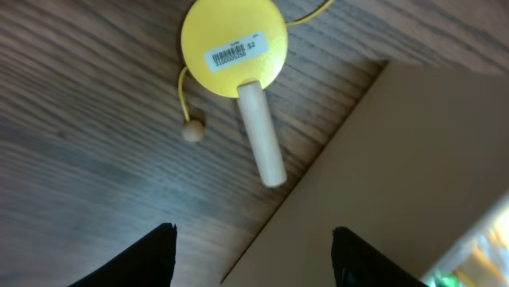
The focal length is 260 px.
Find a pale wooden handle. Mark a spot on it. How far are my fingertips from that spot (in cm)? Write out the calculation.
Where the fingertips would meet: pixel (253, 235), depth ≈ 9.5 cm
Pale wooden handle: pixel (253, 104), depth ≈ 13.1 cm
Ahead = object depth - fingertip depth = 13.1 - 9.5 = 3.6 cm
Right of the fingertips ≈ 0.0 cm
Down from the fingertips ≈ -5.4 cm
Total distance = √(ahead² + right² + down²) = √(3.6² + 0.0² + (-5.4)²) = 6.5 cm
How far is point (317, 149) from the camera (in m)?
0.162
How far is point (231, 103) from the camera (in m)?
0.141
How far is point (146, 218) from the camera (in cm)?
15.9
